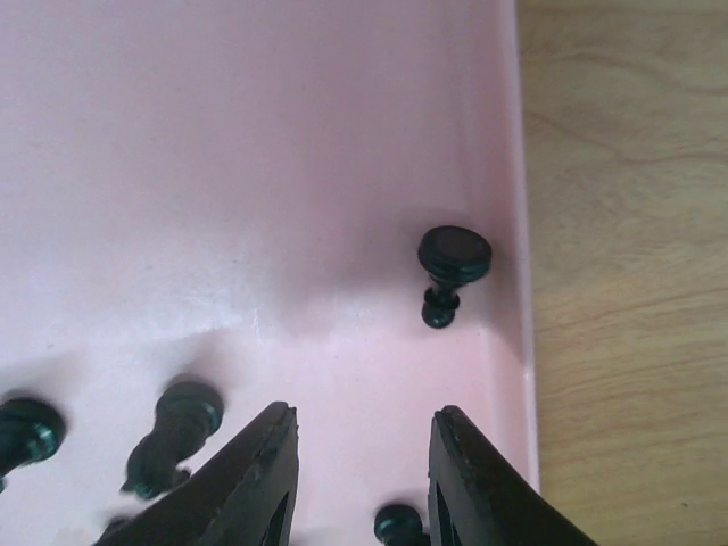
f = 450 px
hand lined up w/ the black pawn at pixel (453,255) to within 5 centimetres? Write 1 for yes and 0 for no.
1
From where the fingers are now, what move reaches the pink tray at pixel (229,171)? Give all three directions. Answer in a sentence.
The fingertips need to go 3.1 centimetres left, 5.0 centimetres up and 2.5 centimetres forward.
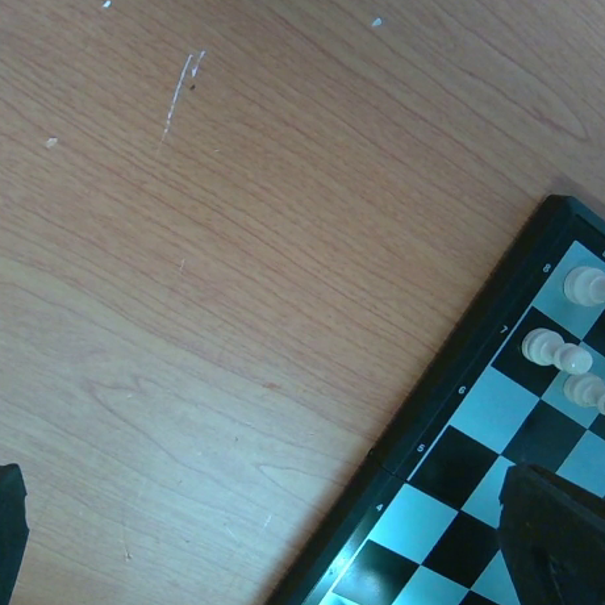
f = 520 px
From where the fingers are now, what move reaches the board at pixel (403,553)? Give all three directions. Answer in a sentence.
The fingertips need to go 6.6 centimetres right, 13.3 centimetres down and 9.9 centimetres forward.
